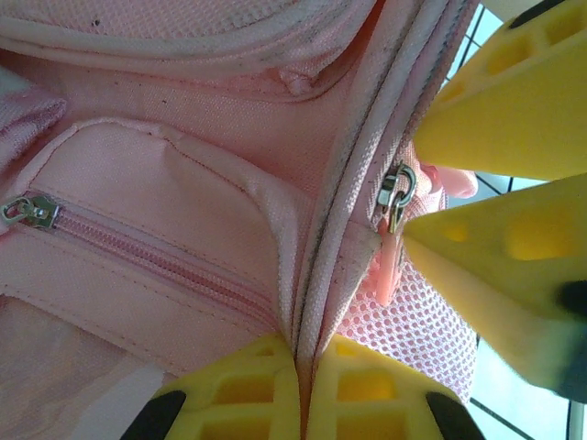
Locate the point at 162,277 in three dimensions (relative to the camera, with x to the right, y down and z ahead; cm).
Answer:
(-3.8, 1.6, 10.5)

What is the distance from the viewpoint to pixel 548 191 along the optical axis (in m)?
0.06

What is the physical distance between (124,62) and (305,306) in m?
0.08

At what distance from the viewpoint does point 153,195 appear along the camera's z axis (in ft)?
0.37

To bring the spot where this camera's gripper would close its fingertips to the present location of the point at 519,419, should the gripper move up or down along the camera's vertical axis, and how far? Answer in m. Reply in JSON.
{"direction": "down", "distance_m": 0.115}

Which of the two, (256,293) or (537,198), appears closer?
(537,198)

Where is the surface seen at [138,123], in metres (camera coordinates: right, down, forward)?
(-0.049, -0.032, 0.116)

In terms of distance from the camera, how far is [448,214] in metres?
0.07

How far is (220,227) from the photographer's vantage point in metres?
0.10

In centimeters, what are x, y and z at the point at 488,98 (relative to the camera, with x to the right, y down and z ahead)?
(4.6, -2.9, 8.5)

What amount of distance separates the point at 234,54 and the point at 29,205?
7.9 centimetres

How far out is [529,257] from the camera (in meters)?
0.06

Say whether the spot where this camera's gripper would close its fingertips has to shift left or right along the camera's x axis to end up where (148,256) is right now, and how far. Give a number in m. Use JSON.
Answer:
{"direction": "left", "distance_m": 0.044}

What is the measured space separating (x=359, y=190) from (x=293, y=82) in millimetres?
36

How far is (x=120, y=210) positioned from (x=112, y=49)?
0.04 metres

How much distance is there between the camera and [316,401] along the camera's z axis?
0.06 metres

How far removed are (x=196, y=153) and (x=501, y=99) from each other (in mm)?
81

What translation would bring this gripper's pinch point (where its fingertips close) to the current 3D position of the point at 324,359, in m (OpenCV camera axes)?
(0.005, -0.005, -0.017)

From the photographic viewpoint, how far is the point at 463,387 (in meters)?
0.11

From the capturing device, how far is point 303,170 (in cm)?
9.5

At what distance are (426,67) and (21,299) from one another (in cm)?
12.4

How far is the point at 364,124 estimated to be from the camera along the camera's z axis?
3.07 inches

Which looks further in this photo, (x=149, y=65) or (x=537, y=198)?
(x=149, y=65)

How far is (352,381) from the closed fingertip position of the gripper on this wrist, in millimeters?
25

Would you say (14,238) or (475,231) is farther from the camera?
(14,238)
